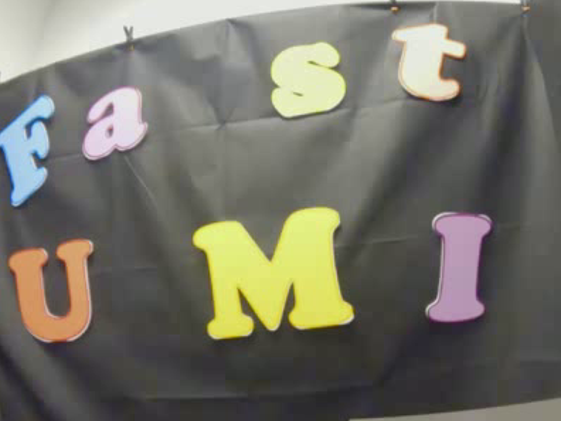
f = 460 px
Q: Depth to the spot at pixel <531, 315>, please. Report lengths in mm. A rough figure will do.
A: Roughly 873 millimetres
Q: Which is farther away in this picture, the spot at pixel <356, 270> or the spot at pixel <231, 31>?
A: The spot at pixel <231, 31>
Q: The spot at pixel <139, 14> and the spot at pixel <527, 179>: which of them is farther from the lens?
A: The spot at pixel <139, 14>
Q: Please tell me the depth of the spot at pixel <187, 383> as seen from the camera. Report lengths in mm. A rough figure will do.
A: Roughly 988 millimetres
